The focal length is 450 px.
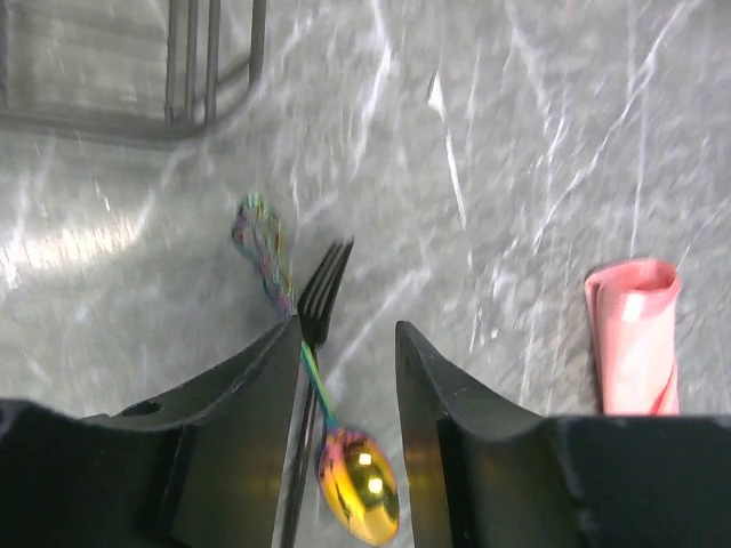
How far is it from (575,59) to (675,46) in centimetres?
13.5

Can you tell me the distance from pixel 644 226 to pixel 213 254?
35.5cm

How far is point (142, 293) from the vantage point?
0.701 ft

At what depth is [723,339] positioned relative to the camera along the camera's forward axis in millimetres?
441

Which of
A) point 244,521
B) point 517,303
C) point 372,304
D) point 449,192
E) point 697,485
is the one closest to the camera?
point 697,485

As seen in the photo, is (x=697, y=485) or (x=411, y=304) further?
(x=411, y=304)

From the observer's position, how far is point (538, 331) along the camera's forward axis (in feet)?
1.079

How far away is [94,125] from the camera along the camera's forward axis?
0.203 m

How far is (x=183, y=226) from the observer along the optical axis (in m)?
0.221

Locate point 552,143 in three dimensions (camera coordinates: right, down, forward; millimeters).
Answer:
(140, -99, 331)

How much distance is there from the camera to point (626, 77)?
367 mm

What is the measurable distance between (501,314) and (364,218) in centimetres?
12.4

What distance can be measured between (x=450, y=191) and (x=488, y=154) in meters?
0.042

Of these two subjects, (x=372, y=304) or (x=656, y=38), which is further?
(x=656, y=38)

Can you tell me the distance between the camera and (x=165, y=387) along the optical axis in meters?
0.219

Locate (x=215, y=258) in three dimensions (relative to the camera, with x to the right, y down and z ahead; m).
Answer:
(-0.076, -0.009, 0.228)

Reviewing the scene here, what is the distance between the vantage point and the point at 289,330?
130mm
